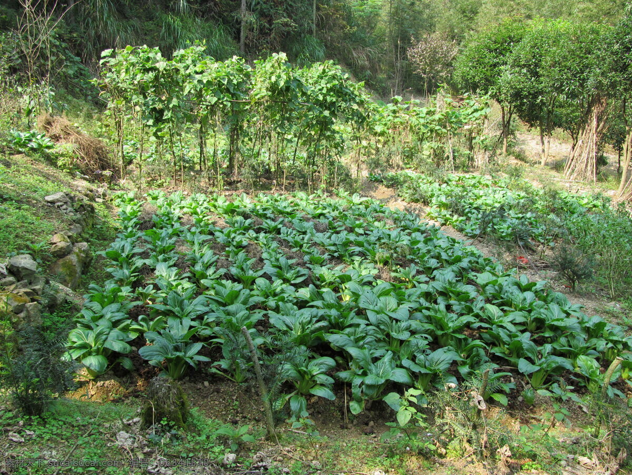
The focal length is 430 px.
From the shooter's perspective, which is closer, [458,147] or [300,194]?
[300,194]

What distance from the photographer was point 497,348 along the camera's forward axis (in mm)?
3320

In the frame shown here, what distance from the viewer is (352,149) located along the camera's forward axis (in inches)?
400

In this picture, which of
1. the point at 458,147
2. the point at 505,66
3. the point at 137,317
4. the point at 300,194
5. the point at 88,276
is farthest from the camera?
the point at 505,66

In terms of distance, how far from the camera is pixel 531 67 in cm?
1276

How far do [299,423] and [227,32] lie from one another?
16.8m

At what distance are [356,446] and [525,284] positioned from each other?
8.75 feet

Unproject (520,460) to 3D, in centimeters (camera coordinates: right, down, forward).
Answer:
(111, 121, 234)

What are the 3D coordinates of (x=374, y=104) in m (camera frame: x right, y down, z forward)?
(1.40, -3.17, 10.31)

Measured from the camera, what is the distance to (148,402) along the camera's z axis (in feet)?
7.18

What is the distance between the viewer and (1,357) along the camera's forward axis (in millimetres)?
2240

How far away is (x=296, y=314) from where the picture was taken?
3.22 meters

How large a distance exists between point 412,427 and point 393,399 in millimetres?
192

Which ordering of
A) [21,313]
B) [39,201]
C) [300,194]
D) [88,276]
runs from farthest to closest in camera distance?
[300,194]
[39,201]
[88,276]
[21,313]

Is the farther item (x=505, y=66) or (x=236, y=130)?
(x=505, y=66)

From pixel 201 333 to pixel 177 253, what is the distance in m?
1.63

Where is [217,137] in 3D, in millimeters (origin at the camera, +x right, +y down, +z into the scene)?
(-1900, -1940, 8359)

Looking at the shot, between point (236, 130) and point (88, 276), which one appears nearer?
point (88, 276)

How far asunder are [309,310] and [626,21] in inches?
411

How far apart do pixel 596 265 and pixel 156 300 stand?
198 inches

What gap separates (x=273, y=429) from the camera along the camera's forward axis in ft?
7.34

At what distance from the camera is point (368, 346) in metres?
2.98

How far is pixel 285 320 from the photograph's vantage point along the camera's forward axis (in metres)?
3.16
